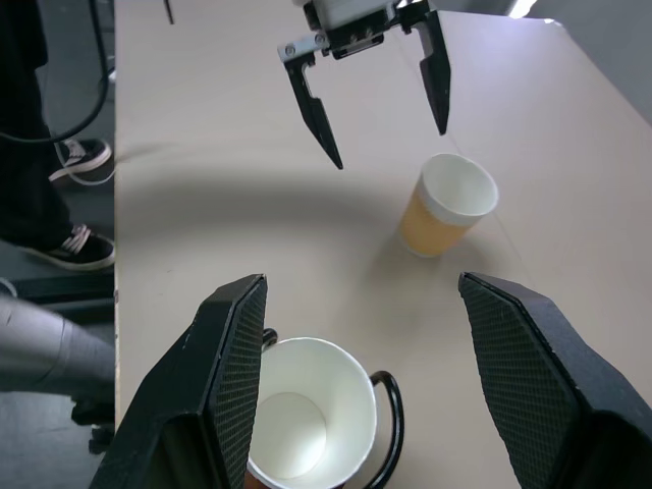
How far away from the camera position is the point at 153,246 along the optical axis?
1.166 ft

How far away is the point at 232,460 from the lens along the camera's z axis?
69mm

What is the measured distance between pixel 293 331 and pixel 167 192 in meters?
0.183

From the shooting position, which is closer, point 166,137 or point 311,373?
point 311,373

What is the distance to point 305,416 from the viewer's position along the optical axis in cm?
29.7

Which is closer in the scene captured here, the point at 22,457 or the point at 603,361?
the point at 603,361

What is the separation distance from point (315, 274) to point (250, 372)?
0.967 feet

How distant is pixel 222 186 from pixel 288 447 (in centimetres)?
24.8

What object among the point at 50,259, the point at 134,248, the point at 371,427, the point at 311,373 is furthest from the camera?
the point at 50,259

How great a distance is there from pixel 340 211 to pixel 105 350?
0.353 metres

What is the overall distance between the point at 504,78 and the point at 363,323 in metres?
0.493

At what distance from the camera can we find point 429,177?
0.383 meters

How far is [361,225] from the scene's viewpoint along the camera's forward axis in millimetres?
418

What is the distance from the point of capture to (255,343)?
87mm

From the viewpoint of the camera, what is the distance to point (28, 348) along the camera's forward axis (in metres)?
0.412

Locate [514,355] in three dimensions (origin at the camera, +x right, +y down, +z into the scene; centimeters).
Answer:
(3.7, 2.1, 7.6)

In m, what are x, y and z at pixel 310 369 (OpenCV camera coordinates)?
(-0.006, 0.083, 0.266)

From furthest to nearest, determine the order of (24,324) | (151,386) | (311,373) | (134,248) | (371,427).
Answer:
(24,324), (134,248), (311,373), (371,427), (151,386)

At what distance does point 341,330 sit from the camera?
353 millimetres

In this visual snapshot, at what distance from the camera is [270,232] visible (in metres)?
0.389

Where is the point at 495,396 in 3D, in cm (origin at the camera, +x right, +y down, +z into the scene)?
(3.7, 3.2, 8.4)

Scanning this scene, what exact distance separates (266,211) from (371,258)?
114mm

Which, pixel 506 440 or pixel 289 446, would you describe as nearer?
pixel 506 440
